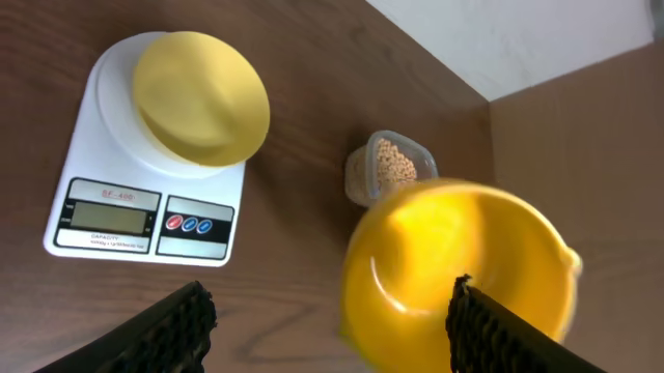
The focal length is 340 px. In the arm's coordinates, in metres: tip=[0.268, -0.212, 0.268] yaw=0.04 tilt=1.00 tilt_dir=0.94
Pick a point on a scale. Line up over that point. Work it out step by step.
Scale: pixel (146, 176)
Where the gripper would land: (108, 284)
Error right in the image ≈ 0.010 m
Error up in the image ≈ 0.093 m
Image right, in the arm's axes = (cos(yaw), sin(yaw)) = (cos(0.04), sin(0.04)) = (0.999, 0.040)
Image up, in the arm's axes = (-sin(yaw), cos(yaw)) = (-0.040, 0.999)
Move = error right * image right + error up * image up = 0.010 * (0.999, 0.040) + 0.093 * (-0.040, 0.999) = (0.006, 0.093) m
Target = tip + move = (0.268, -0.212) + (0.006, 0.093) = (0.274, -0.119) m
Distance to move = sqrt(0.006^2 + 0.093^2) = 0.093 m
Lined up to begin with (within 0.02 m)? 0.093 >= 0.02, so no
